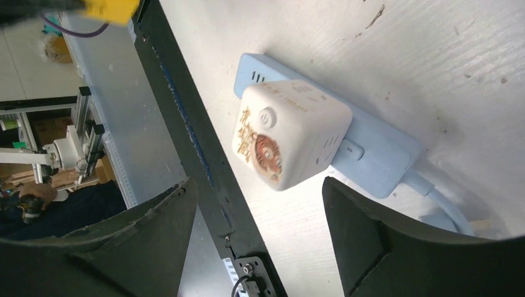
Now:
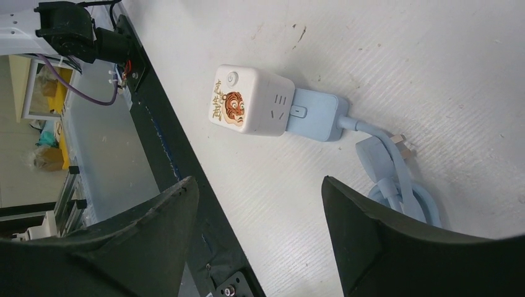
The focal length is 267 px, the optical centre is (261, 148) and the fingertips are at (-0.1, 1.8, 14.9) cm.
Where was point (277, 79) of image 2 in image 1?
[330, 121]
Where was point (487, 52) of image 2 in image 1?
out of view
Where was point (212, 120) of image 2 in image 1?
[237, 155]
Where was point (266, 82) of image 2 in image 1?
[315, 136]
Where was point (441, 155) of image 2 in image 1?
out of view
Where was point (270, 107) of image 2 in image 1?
[316, 155]
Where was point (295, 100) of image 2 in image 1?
[348, 132]
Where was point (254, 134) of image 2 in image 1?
[291, 186]
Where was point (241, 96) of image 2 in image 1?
[278, 148]
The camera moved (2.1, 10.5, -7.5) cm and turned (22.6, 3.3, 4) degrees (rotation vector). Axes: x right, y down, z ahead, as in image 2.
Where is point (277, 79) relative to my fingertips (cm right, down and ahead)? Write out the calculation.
Match in image 1: (330, 121)
Lens distortion: small
With the camera's turn undone = (330, 121) rotated by (-22.6, -3.3, -4) degrees = (317, 224)
Disparity in y = 224 - 79 = 145 px
Pixels from centre = 224 - 148 = 76 px
Depth = (focal length * move down - pixels from centre * move ahead) / disparity = (267 * 10.5 - 76 * (-7.5)) / 145 = (2803.5 - (-570)) / 145 = 3373.5 / 145 = 23.3 cm
Right of the camera = (x - centre x) * depth / focal length = (277 - 261) * 23.3 / 267 = 1.4 cm
Down from the camera = (y - centre y) * depth / focal length = (79 - 148) * 23.3 / 267 = -6.0 cm
From the fingertips = (right, down, depth) - fingertips = (1.4, -6.0, 23.3) - (-0.1, 1.8, 14.9) = (1.5, -7.8, 8.4) cm
Is that point where the fingertips would close? no
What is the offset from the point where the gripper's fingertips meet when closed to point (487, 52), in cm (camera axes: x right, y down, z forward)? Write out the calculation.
Match in image 1: out of view, so can't triangulate
Estimated depth: about 18.4 cm
Right of the camera: about 15.8 cm
Down from the camera: about -6.7 cm
From the fingertips = (right, down, depth) - fingertips = (15.8, -6.7, 18.4) - (-0.1, 1.8, 14.9) = (15.9, -8.5, 3.5) cm
Is that point where the fingertips would close? no
